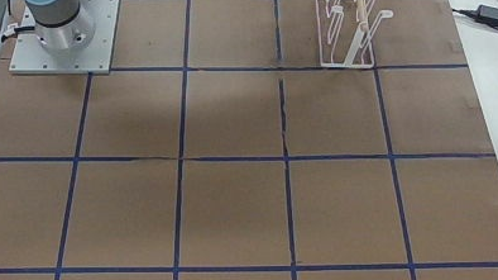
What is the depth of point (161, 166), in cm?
105.4
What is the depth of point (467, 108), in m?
1.12
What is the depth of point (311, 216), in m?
1.00
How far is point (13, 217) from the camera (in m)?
1.00
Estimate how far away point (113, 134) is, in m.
1.09
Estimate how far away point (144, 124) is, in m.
1.11
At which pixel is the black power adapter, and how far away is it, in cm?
(487, 13), 133.1 cm
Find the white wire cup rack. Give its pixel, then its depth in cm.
(349, 19), 123.7 cm
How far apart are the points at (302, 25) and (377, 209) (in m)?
0.51
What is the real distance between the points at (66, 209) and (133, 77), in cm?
35.1
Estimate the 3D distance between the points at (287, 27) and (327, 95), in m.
0.23
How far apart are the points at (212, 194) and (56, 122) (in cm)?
41.6
